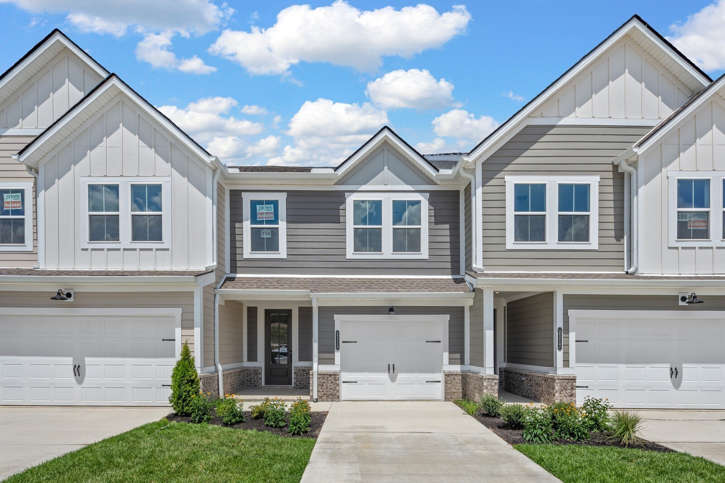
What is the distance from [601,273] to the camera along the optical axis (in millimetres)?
14703

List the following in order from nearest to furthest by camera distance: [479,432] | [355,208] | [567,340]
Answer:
[479,432], [567,340], [355,208]

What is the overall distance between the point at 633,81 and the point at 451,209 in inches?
205

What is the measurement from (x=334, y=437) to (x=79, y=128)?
971 centimetres

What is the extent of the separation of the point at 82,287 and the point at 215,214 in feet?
10.8

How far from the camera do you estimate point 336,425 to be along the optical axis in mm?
11680

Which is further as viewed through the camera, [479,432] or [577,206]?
[577,206]

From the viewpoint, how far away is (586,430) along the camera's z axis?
1043cm

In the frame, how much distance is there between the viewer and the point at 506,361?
698 inches

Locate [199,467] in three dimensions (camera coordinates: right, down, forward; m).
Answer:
(-2.13, 2.95, 8.41)

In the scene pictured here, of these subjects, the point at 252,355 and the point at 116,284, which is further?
the point at 252,355

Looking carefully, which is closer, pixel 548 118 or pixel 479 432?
pixel 479 432

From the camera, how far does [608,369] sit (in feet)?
46.7

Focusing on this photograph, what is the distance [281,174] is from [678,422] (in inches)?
404

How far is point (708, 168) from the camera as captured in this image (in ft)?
47.5

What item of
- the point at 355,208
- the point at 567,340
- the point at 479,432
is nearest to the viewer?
the point at 479,432

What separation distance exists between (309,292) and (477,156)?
16.5 feet

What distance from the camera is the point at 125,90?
14.8 meters

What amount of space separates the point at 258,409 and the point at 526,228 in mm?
7318

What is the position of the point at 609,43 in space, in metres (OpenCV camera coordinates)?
(5.61, -4.50, 14.66)

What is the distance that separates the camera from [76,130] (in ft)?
49.7

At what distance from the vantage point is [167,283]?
45.8 ft

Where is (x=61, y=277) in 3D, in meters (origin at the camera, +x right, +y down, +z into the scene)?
(-6.48, 0.77, 13.89)
